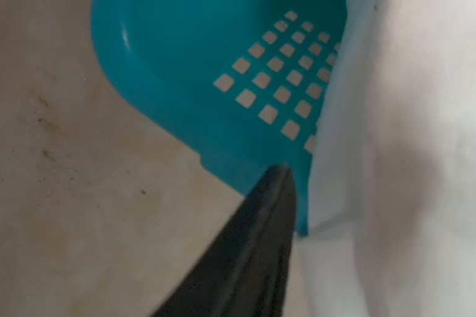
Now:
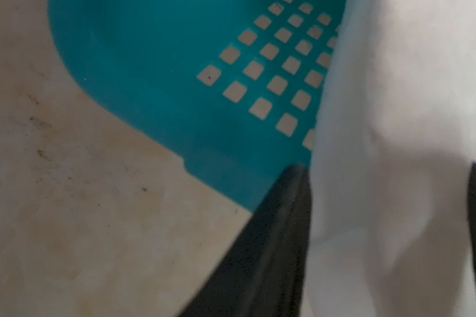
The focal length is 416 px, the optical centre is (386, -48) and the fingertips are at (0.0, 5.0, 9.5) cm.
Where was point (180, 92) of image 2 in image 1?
[199, 96]
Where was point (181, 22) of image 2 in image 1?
[201, 34]
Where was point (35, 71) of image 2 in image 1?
[47, 74]
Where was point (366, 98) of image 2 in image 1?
[364, 107]
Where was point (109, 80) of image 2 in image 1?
[139, 83]
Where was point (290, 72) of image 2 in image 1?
[293, 84]
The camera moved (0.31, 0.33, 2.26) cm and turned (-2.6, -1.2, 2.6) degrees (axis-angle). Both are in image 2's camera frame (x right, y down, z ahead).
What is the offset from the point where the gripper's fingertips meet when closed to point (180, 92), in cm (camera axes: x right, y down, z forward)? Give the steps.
In image 1: (199, 96)
Lens distortion: small
Corrected for the turn = (199, 96) rotated by (2.6, 1.2, -2.6) degrees = (218, 82)
Shift in x = 218 − 180 = 38 px
Pixels from centre = 218 − 386 = -168 px
Depth = (focal length × move right − pixels from centre × move ahead) ÷ shift = (416 × 0.31 − (-168) × 2.26) ÷ 38 = (128.96 − (-379.68)) ÷ 38 = 508.64 ÷ 38 = 13.4 cm
Right of the camera ≈ -6.7 cm
Down from the camera ≈ 4.2 cm
Offset = (right, down, depth) − fingertips = (-6.7, 4.2, 13.4) − (0.0, 5.0, 9.5) = (-6.7, -0.8, 3.9) cm
Would closing now pinch that exact spot? no
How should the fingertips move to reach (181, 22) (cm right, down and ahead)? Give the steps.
In image 1: (201, 34)
Lens distortion: small
Corrected for the turn = (201, 34) rotated by (2.6, 1.2, -2.6) degrees = (216, 22)
Shift in x = 216 − 181 = 35 px
Pixels from centre = 216 − 386 = -170 px
Depth = (focal length × move right − pixels from centre × move ahead) ÷ shift = (416 × 0.31 − (-170) × 2.26) ÷ 35 = (128.96 − (-384.2)) ÷ 35 = 513.16 ÷ 35 = 14.7 cm
Right of the camera ≈ -7.3 cm
Down from the camera ≈ 2.3 cm
Offset = (right, down, depth) − fingertips = (-7.3, 2.3, 14.7) − (0.0, 5.0, 9.5) = (-7.3, -2.7, 5.2) cm
Would closing now pinch that exact spot? no
